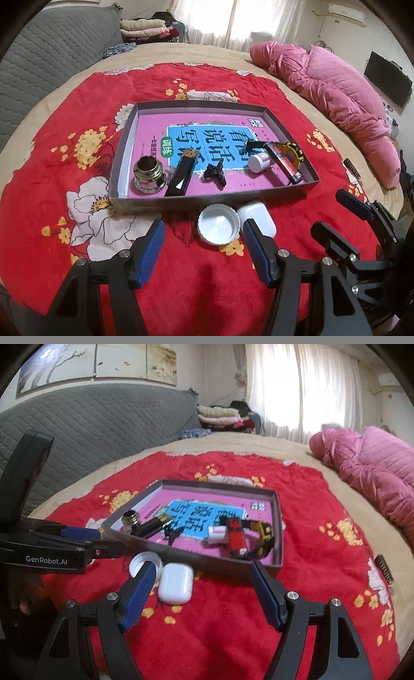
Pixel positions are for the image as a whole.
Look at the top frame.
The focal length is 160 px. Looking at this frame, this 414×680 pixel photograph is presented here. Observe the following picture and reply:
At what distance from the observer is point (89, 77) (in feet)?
1.37

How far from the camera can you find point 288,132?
0.28 m

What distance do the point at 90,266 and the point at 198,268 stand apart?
0.12 meters

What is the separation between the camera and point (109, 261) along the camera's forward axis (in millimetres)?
68

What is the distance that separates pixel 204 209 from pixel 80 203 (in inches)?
6.30

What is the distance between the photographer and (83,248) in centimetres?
13.1

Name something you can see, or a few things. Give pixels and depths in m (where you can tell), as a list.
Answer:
- pink quilted blanket (336, 98)
- long black glossy bar (181, 178): 0.189 m
- shallow grey cardboard tray (124, 155): 0.212 m
- brass threaded metal fitting (148, 175): 0.177 m
- small white bottle (257, 162): 0.221 m
- red floral blanket (52, 166)

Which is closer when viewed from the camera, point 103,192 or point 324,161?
point 103,192

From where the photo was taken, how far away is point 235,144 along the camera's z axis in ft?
0.90

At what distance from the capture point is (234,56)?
3.218 feet

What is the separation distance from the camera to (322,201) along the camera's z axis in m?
0.23

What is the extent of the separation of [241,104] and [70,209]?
1.228 feet

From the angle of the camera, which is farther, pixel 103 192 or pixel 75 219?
pixel 103 192

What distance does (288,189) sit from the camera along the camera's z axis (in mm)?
203

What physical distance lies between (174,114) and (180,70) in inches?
13.03

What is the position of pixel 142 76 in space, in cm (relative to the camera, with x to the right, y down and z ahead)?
(-21.1, -35.5, 42.5)

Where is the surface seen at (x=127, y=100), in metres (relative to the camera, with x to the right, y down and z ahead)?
(-0.191, -0.197, 0.319)
